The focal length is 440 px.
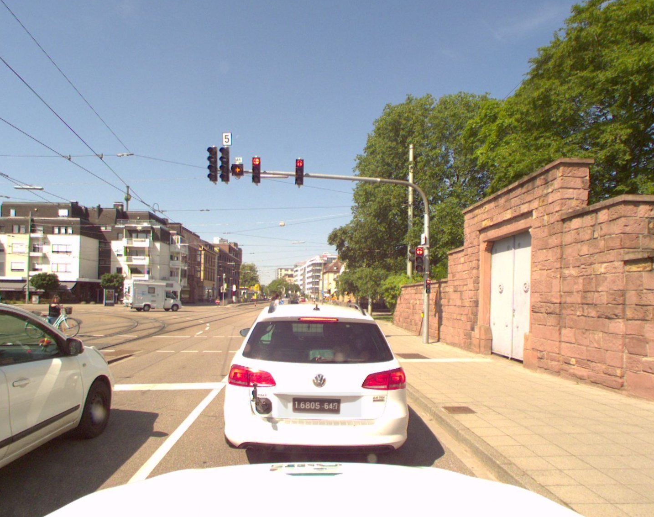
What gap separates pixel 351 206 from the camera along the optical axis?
2948 cm

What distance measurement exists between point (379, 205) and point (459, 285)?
11195 mm

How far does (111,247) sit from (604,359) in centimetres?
7368

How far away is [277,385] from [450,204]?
18.2 meters

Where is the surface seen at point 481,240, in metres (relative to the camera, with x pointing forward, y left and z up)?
(12.06, -4.02, 0.43)

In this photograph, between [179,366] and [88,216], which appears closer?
[179,366]

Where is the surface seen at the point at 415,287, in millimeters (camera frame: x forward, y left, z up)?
(18717, -3653, -1222)

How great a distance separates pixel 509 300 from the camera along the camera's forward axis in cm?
1073

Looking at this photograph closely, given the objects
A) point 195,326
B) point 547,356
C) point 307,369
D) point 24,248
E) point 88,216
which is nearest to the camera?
point 307,369

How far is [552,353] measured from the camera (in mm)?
8218

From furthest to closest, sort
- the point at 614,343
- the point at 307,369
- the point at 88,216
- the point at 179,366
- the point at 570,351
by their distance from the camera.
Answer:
the point at 88,216, the point at 179,366, the point at 570,351, the point at 614,343, the point at 307,369

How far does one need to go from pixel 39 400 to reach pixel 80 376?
739mm

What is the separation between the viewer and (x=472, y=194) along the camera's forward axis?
79.6 ft

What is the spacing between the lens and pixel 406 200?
28.3 metres

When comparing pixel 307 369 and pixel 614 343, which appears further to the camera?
pixel 614 343

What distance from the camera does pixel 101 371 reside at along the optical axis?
15.3ft

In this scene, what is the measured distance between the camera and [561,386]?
7.00 meters

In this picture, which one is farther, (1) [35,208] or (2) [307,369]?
(1) [35,208]

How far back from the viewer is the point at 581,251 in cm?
765

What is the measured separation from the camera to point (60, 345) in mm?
4140

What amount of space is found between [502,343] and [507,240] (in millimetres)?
2453

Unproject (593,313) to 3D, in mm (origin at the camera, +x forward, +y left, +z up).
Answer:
(7262, -4198, -881)

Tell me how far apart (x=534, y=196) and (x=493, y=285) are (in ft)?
10.1
